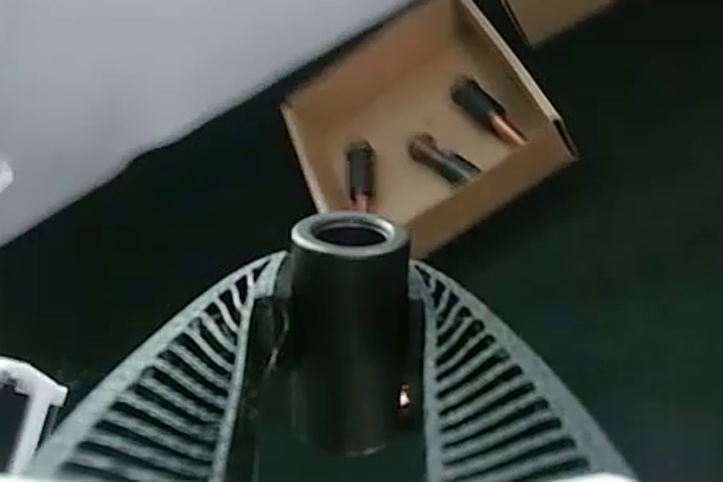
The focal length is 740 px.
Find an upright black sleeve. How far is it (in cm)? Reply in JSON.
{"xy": [349, 329], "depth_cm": 12.1}
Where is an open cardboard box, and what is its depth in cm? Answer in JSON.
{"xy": [367, 85], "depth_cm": 54.5}
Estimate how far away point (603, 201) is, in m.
0.413
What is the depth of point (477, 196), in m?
0.440
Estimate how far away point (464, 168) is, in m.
0.456
